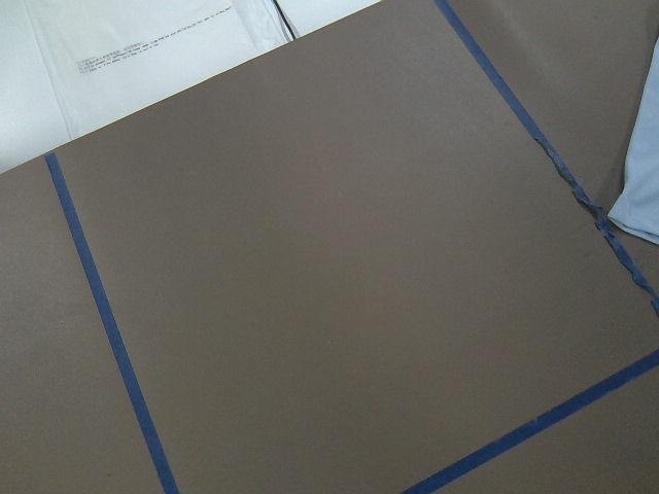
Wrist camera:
Prompt: Find the depth of the spot at pixel column 337, row 247. (Unit: cm) A rough figure will do. Just the number.
Response: 41

Prompt: Find the depth of the spot at pixel column 464, row 170. (Unit: cm) A rough figure will do. Just the number.
Response: 42

Prompt: Find the depth of the spot at pixel column 65, row 140. (Unit: cm) A rough figure will do. Just the number.
Response: 57

Prompt: Find the depth of the spot at pixel column 355, row 354. (Unit: cm) A rough figure will do. Just the number.
Response: 38

Prompt: Find the depth of the spot at pixel column 492, row 332. (Unit: cm) A rough figure will do. Just the number.
Response: 38

Prompt: Find the depth of the spot at pixel column 43, row 20. (Unit: cm) A rough figure will do. Just the number.
Response: 62

Prompt: Find the distance between the spot at pixel column 169, row 26 and the camera. (Unit: cm) A rough figure will do. Just the number.
Response: 60

Prompt: Give the 3D distance separating the spot at pixel column 464, row 170 and the spot at pixel column 492, row 332. (Unit: cm) A rough figure will do. Just the number.
Response: 14

